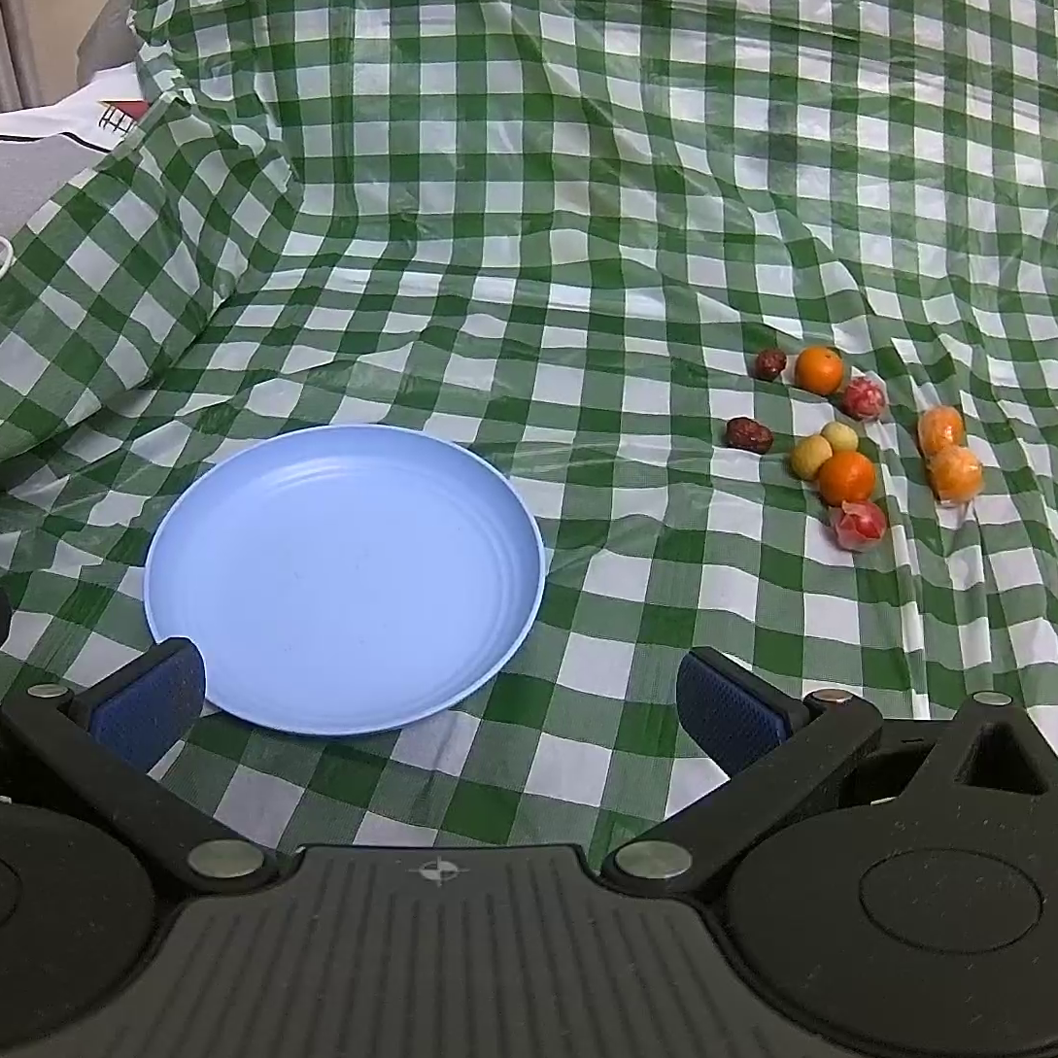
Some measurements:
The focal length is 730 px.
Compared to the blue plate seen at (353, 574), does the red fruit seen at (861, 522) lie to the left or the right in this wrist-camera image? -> right
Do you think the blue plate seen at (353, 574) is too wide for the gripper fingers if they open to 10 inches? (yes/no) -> no
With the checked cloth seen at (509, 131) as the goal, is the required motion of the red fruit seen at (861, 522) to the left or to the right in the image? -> left
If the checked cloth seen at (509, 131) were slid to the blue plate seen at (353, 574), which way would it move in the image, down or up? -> down
